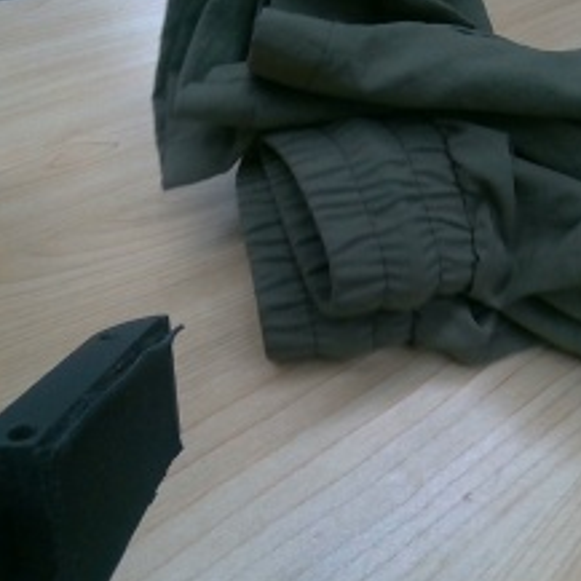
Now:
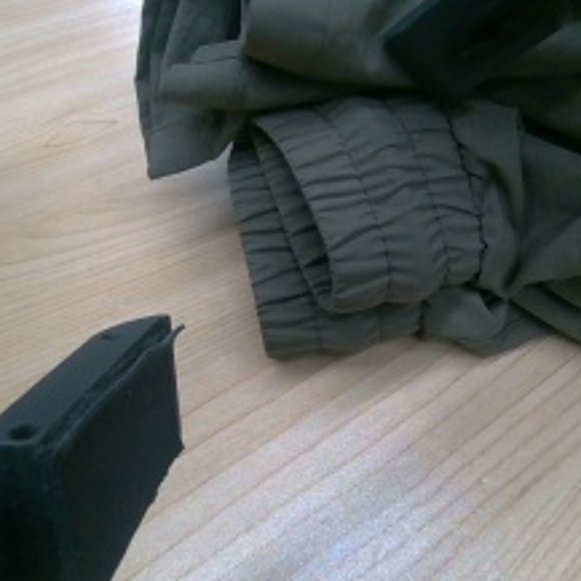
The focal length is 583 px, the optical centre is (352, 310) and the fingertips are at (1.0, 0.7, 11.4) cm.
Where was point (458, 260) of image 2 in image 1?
[451, 271]
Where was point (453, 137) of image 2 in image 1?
[449, 156]
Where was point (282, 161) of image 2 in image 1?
[288, 176]
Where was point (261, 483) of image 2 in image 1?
[256, 498]
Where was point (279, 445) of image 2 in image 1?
[275, 461]
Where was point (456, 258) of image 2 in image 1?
[449, 268]
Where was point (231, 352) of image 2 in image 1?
[229, 370]
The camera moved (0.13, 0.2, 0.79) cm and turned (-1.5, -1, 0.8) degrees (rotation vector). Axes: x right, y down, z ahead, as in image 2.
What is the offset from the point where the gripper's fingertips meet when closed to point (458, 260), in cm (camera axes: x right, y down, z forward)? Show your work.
In image 1: (451, 271)
Lens distortion: small
Corrected for the turn = (451, 271) rotated by (1.5, 1, -0.8) degrees = (461, 254)
Disparity in y = 254 − 260 = -6 px, too small to triangulate
Estimated depth ≈ 16.8 cm
Right of the camera = (x − centre x) × depth ÷ focal length = (458 − 352) × 16.8 ÷ 583 = 3.1 cm
Down from the camera = (y − centre y) × depth ÷ focal length = (260 − 310) × 16.8 ÷ 583 = -1.4 cm
Offset = (right, down, depth) − fingertips = (3.1, -1.4, 16.8) − (1.0, 0.7, 11.4) = (2.1, -2.1, 5.4) cm
Between the fingers? no
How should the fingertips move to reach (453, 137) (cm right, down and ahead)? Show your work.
In image 1: (449, 156)
Lens distortion: small
Corrected for the turn = (449, 156) rotated by (1.5, 1, -0.8) degrees = (458, 138)
Disparity in x = 458 − 453 = 5 px, too small to triangulate
Estimated depth ≈ 16.8 cm
Right of the camera = (x − centre x) × depth ÷ focal length = (453 − 352) × 16.8 ÷ 583 = 2.9 cm
Down from the camera = (y − centre y) × depth ÷ focal length = (137 − 310) × 16.8 ÷ 583 = -5.0 cm
Offset = (right, down, depth) − fingertips = (2.9, -5.0, 16.8) − (1.0, 0.7, 11.4) = (1.9, -5.7, 5.4) cm
Between the fingers? no
